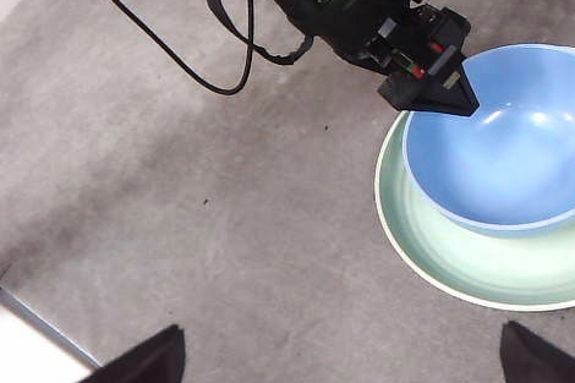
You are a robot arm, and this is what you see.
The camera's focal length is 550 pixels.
The forward distance from the fingertips along the tool axis to the plate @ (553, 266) is 20.4 centimetres.
The left-right offset of the bowl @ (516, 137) with respect to the end effector is 12.5 centimetres to the right.
Ignoring sideways offset, the bowl is ahead of the fingertips along the tool axis by 28.6 centimetres.
Compared with the jaws, the plate is off to the right.
